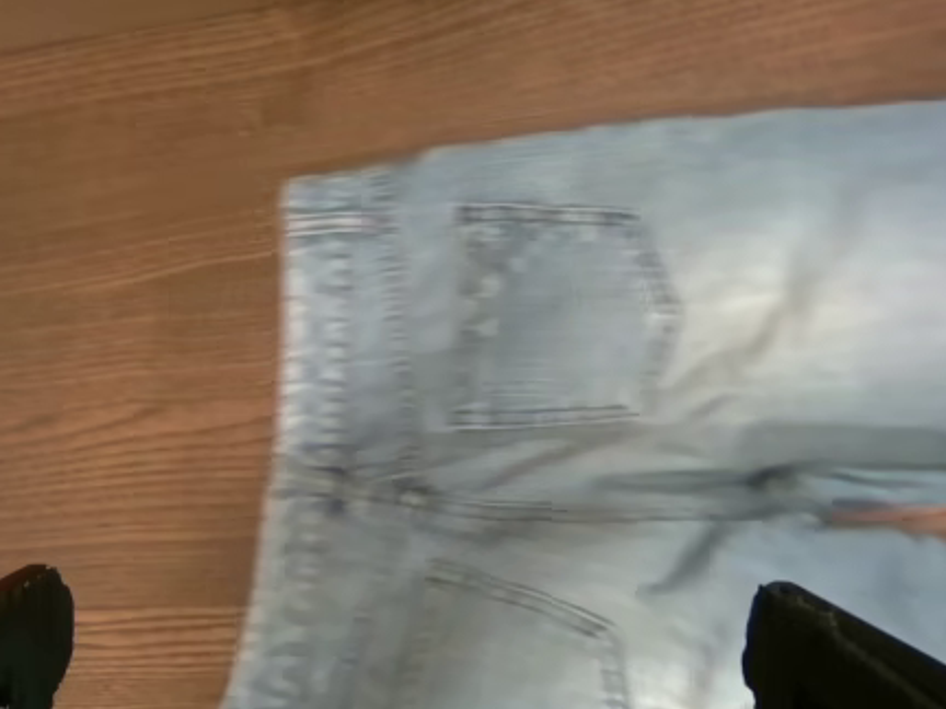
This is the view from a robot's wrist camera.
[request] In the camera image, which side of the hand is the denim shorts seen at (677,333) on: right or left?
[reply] right
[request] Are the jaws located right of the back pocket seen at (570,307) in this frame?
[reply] no
